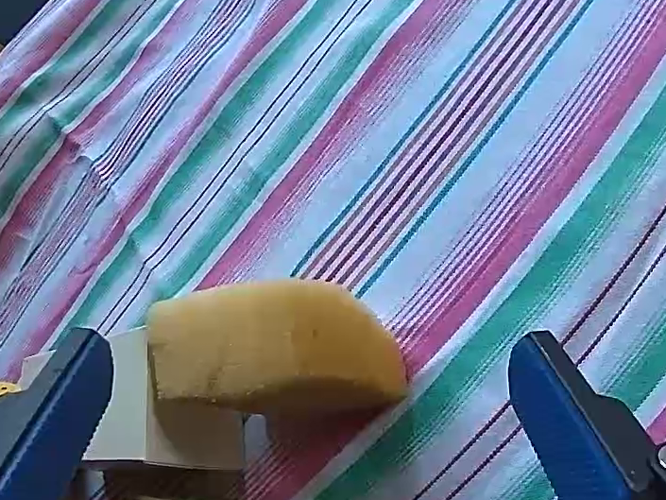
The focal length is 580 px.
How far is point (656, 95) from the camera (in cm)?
17.2
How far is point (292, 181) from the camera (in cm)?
25.8
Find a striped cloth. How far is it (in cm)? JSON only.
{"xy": [641, 18], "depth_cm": 18.5}
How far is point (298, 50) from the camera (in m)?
0.292
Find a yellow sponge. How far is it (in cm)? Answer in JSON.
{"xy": [258, 347], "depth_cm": 16.1}
